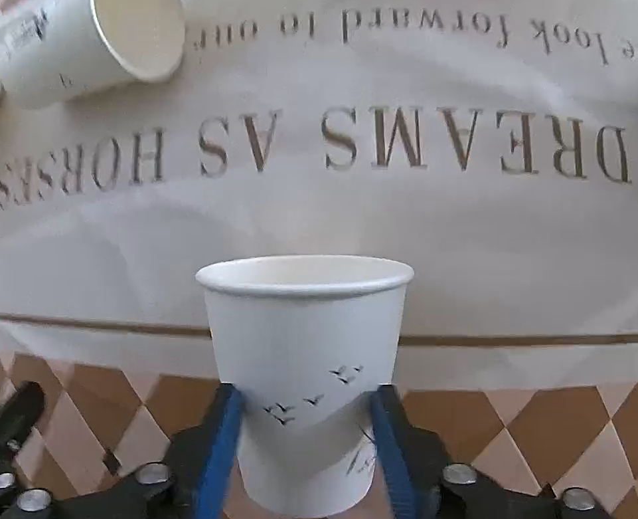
Seen from the camera, the point at 520,356 lies at a depth of 0.165 m.
The camera is separated from the point at 265,95 by 0.184 m.
By my estimate, the point at 288,25 is 0.182 m from the camera.
From the viewpoint of this photo, the point at 81,381 is 0.202 m away.
